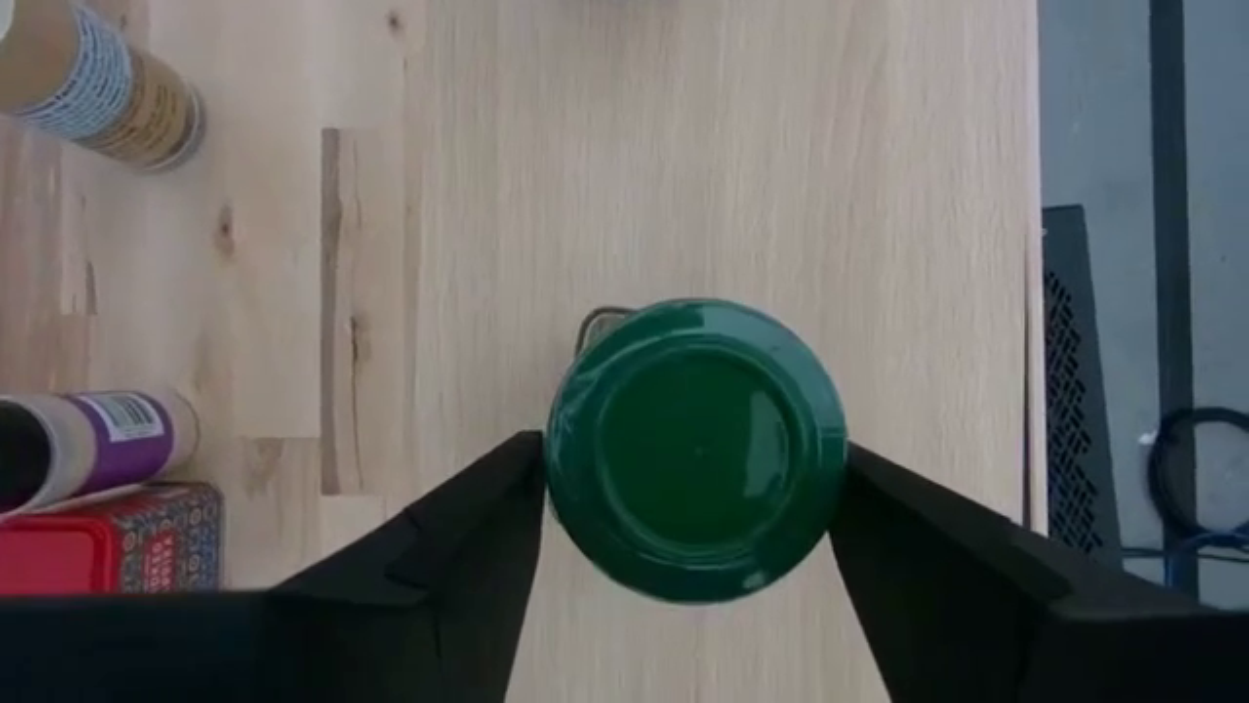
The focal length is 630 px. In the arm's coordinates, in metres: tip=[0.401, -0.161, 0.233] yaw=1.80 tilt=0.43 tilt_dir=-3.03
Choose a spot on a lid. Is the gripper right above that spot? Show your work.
Lid: at (697, 448)
Spot straight below the gripper: (687, 466)
Gap right in the image ~ -0.001 m
Gap up in the image ~ 0.004 m
Image right, in the arm's axes = (cos(yaw), sin(yaw)) = (cos(1.80), sin(1.80)) = (-0.227, 0.974)
Image up, in the arm's axes = (-sin(yaw), cos(yaw)) = (-0.974, -0.227)
Move = gap right * image right + gap up * image up = -0.001 * (-0.227, 0.974) + 0.004 * (-0.974, -0.227) = (-0.004, -0.002) m
New position = tip + move = (0.401, -0.161) + (-0.004, -0.002) = (0.397, -0.163) m
Distance to move = sqrt((-0.004)**2 + (-0.002)**2) = 0.004 m
Lined up (within 0.02 m)? 0.004 < 0.02, so yes
